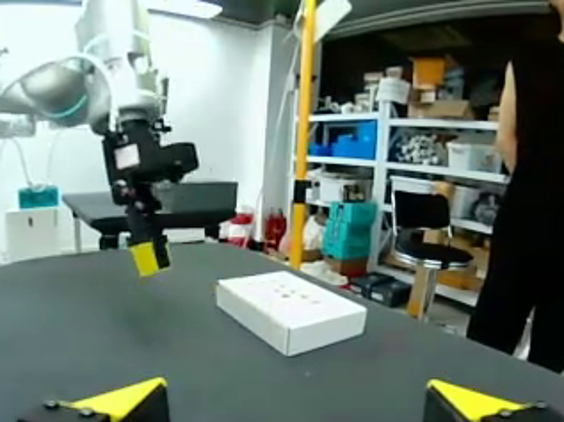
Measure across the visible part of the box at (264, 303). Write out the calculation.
Physical span ≈ 21.8 cm
Edge pixels: (217, 282), (344, 339)
Apparent span = √((344 − 217)² + (339 − 282)²) = 139 px
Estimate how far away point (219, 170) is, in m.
3.766
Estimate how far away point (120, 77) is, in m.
0.400
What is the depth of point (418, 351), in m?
0.501
